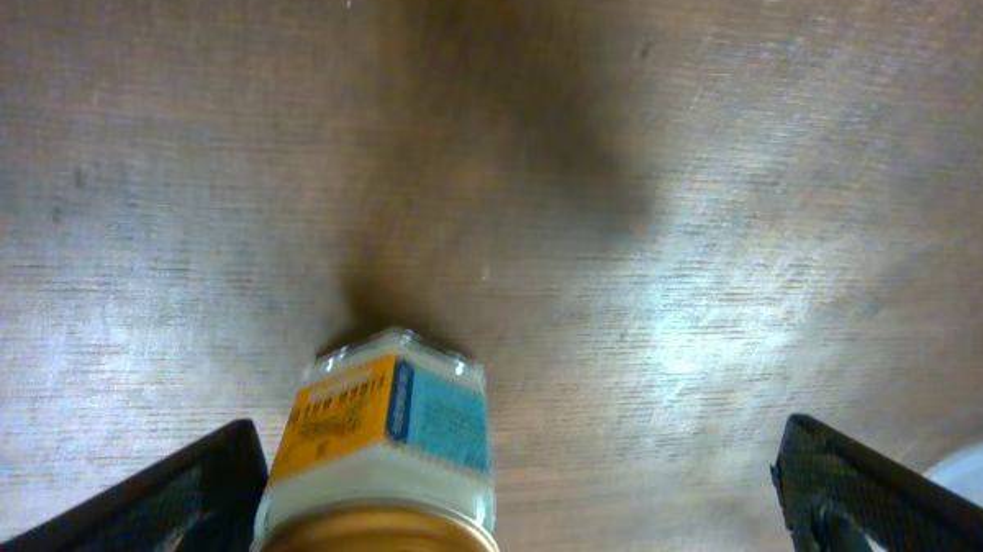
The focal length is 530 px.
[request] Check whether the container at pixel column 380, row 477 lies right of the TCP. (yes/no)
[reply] No.
